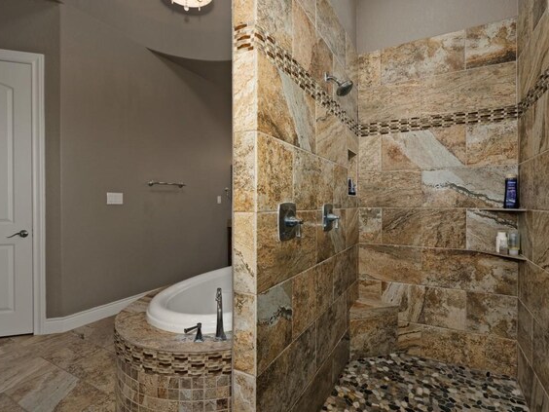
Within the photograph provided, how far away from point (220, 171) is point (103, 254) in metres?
1.79

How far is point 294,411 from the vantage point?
1310mm

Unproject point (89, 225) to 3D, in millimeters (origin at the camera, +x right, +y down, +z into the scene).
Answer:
(-1668, 174, 2653)

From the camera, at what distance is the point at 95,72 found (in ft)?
8.75

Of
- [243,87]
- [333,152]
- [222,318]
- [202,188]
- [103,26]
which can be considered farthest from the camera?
[202,188]

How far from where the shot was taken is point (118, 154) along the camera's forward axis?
112 inches

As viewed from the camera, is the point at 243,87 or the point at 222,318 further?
the point at 222,318

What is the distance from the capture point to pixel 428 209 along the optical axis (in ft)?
6.83

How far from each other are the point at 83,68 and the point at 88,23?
0.41 metres

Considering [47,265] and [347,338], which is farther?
[47,265]

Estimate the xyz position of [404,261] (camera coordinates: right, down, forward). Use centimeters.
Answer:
(100, 42, 217)

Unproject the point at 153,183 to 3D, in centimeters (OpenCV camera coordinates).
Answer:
(-130, -24, 315)

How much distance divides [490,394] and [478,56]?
2179 millimetres

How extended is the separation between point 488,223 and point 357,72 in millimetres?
1474

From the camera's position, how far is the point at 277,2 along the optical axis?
119 cm

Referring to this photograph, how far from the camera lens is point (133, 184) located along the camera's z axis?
2.99 meters

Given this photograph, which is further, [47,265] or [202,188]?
[202,188]

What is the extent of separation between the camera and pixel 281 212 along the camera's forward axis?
1200 mm

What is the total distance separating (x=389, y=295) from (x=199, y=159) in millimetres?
2709

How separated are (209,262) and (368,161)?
2527 millimetres

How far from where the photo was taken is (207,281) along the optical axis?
7.10 feet

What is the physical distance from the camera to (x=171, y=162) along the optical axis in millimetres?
3370

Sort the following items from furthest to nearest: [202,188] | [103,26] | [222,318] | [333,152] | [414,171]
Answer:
[202,188], [103,26], [414,171], [333,152], [222,318]
